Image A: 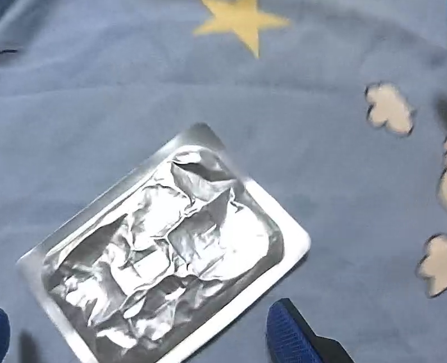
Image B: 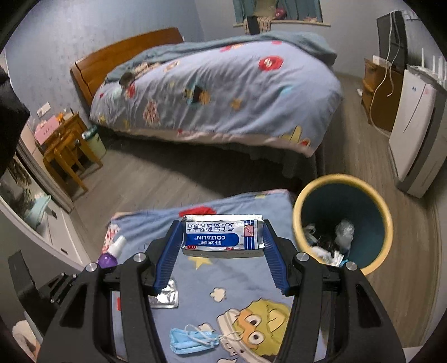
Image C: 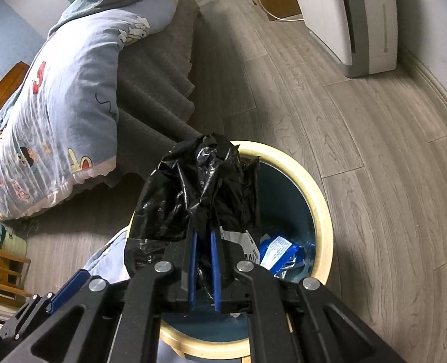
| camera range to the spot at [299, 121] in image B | 34.4 centimetres |
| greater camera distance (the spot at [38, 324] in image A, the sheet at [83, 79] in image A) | the sheet at [83, 79] in image A |
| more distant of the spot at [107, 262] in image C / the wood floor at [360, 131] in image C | the wood floor at [360, 131] in image C |
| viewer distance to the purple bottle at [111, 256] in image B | 20.1 centimetres |
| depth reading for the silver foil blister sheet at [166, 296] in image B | 29.1 centimetres |
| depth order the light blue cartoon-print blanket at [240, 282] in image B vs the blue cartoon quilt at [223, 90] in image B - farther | the blue cartoon quilt |
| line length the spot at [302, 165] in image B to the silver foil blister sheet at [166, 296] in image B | 55.1 centimetres |
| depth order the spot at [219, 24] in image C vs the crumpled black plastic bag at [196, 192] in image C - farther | the spot at [219, 24] in image C |
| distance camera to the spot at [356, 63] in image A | 17.0 centimetres |
